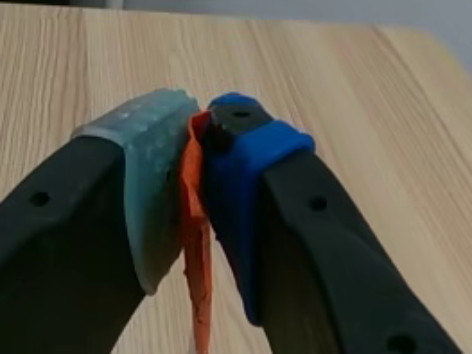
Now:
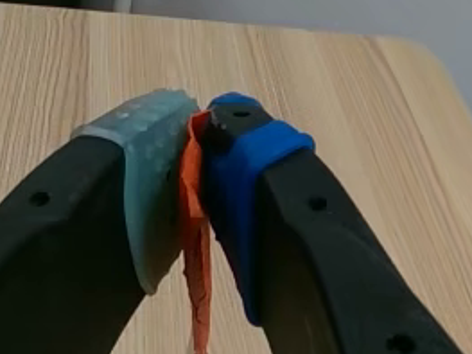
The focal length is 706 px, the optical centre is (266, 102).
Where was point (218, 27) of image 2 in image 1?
[219, 21]
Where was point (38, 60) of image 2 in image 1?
[34, 55]
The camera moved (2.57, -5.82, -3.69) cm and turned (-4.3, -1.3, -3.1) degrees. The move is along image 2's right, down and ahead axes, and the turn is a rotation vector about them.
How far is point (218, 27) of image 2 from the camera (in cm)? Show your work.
Same point in image 1: (219, 21)
Lens distortion: small
Corrected for the turn = (219, 21) rotated by (4.3, 1.3, 3.1) degrees = (241, -35)
Disparity in y = -35 - 27 = -62 px
Pixels from centre = -35 - 102 = -137 px
Depth = (focal length · move down - pixels from centre · move ahead) / disparity = (706 · (-5.82) - (-137) · (-3.69)) / (-62) = (-4108.92 - 505.53) / (-62) = -4614.45 / (-62) = 74.4 cm
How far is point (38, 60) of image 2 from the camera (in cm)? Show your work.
Same point in image 1: (34, 55)
Lens distortion: small
Corrected for the turn = (34, 55) rotated by (4.3, 1.3, 3.1) degrees = (54, -10)
Disparity in y = -10 - 60 = -70 px
Pixels from centre = -10 - 102 = -112 px
Depth = (focal length · move down - pixels from centre · move ahead) / disparity = (706 · (-5.82) - (-112) · (-3.69)) / (-70) = (-4108.92 - 413.28) / (-70) = -4522.2 / (-70) = 64.6 cm
